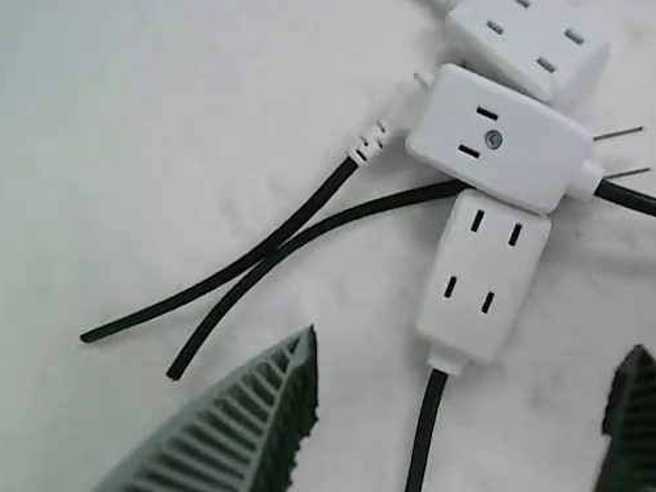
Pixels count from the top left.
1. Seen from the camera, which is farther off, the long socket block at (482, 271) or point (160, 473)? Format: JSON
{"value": "long socket block at (482, 271)"}
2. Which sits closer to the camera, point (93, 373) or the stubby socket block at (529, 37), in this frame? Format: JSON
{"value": "stubby socket block at (529, 37)"}
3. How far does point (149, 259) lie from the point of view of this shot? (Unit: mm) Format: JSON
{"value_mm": 229}
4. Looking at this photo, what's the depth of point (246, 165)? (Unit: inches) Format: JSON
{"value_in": 8.8}
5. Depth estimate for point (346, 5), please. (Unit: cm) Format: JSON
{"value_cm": 22.3}
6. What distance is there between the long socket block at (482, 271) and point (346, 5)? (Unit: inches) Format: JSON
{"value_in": 4.6}
